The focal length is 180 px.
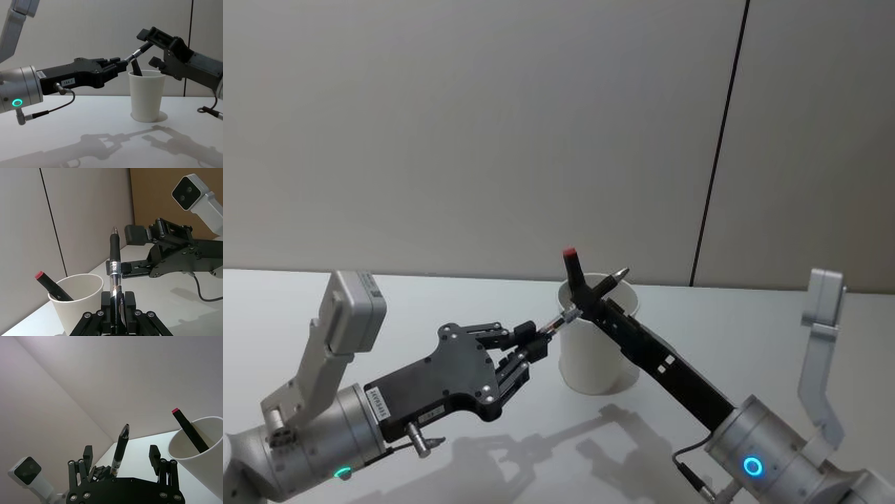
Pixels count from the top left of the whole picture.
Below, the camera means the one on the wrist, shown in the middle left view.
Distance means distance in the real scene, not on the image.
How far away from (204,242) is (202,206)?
9.4 cm

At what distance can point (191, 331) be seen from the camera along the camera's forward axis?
0.317 meters

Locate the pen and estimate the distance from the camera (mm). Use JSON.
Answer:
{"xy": [114, 268], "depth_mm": 189}

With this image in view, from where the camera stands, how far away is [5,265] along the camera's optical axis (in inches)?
15.08

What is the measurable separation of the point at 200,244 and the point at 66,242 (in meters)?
0.388

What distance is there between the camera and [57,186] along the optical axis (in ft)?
1.599

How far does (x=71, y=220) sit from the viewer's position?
538mm

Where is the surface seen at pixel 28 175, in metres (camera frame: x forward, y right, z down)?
(0.416, -0.187, -0.173)

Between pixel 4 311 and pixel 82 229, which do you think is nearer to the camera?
pixel 4 311

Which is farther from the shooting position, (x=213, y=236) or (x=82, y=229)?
(x=213, y=236)

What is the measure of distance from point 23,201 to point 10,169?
0.065 metres

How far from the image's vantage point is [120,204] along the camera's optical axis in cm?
76.9

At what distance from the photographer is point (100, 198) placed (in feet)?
2.124

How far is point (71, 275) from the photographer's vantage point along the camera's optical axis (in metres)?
0.552

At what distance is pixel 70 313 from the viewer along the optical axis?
261mm

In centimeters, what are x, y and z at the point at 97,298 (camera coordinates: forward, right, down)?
(26.9, -2.1, 6.9)

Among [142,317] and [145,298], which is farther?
[145,298]

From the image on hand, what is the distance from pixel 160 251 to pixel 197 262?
0.052 metres
